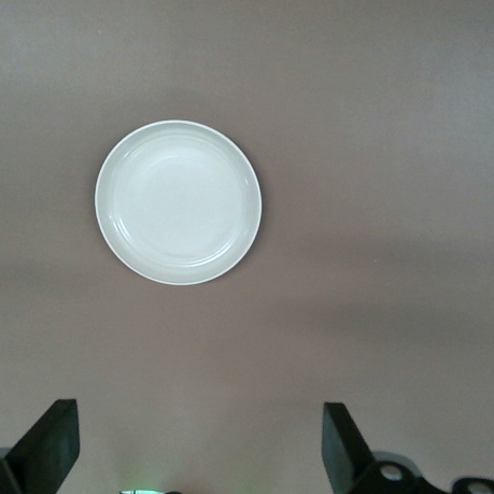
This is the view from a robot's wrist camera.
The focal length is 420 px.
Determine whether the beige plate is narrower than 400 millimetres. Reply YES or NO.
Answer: YES
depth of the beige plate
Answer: Roughly 517 millimetres
